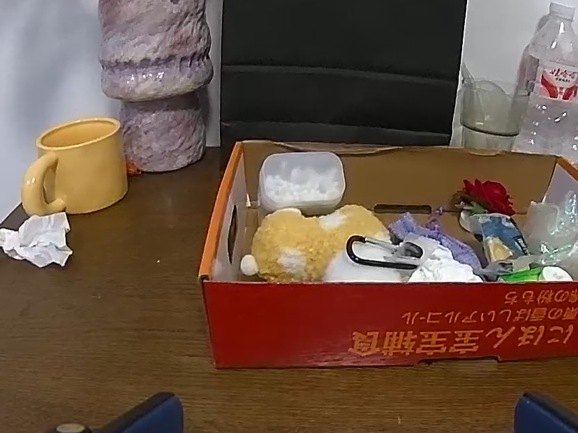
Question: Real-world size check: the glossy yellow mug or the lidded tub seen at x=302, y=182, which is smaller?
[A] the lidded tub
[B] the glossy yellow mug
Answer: [A] the lidded tub

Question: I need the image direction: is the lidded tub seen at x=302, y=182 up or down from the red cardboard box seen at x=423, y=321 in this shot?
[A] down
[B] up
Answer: [B] up

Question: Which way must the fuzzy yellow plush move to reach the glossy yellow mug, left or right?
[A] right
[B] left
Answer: [B] left

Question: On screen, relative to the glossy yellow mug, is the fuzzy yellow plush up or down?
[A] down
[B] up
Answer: [A] down

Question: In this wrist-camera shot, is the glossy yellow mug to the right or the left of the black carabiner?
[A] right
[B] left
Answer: [B] left

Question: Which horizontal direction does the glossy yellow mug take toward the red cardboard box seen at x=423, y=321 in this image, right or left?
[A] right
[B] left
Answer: [A] right

